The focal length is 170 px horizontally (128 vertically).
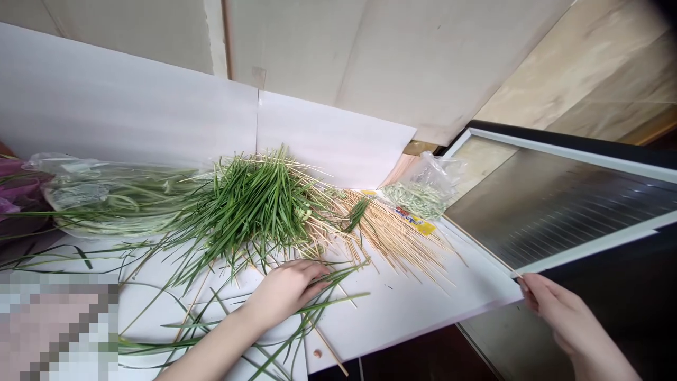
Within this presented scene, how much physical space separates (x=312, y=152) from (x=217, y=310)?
0.545 metres

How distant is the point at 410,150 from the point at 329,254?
659mm

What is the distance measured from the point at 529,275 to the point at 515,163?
0.485m

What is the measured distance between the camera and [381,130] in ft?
1.856

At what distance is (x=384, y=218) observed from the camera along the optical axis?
1.888 feet

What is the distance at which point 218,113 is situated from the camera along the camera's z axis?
16.39 inches

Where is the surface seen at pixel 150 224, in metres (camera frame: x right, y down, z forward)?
(-0.365, 0.083, 0.340)

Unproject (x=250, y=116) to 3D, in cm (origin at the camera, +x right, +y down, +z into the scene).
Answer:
(-21.6, -27.4, 45.1)

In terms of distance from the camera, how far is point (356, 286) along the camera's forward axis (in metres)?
0.349

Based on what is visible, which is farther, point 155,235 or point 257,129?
point 257,129

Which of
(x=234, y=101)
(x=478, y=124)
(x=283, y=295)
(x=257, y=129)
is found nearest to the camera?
(x=283, y=295)

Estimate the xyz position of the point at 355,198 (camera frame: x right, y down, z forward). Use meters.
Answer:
(0.093, 0.027, 0.649)

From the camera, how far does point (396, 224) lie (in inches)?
22.04

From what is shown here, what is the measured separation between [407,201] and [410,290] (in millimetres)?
393

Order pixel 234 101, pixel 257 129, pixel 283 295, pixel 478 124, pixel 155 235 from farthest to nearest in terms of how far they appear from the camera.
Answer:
pixel 478 124
pixel 257 129
pixel 234 101
pixel 155 235
pixel 283 295

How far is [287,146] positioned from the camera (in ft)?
1.725

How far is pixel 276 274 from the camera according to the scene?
0.831ft

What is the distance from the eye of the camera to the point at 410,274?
40.4 cm

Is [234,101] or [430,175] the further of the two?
[430,175]

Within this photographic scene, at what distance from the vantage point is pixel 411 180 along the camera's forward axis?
2.066 ft

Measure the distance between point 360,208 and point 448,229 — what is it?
0.352m

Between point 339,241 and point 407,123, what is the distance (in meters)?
0.553

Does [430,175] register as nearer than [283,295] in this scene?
No
